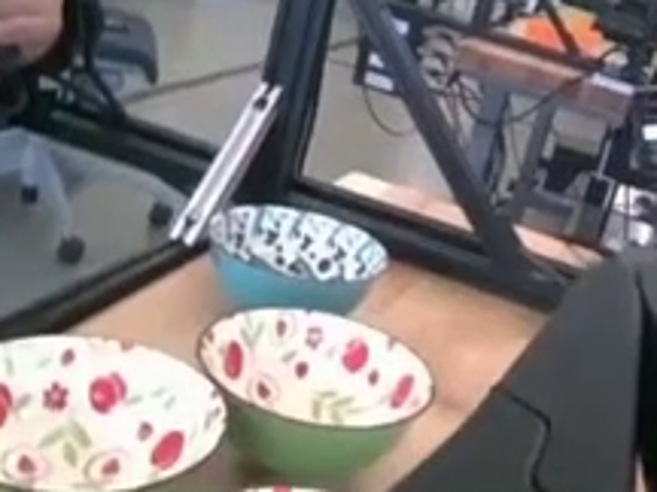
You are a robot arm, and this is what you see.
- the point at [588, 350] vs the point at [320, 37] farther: The point at [320, 37]
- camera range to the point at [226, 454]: 51cm
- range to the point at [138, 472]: 48cm
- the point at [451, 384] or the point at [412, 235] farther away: The point at [412, 235]
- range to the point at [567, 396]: 7cm
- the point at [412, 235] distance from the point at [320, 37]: 18cm
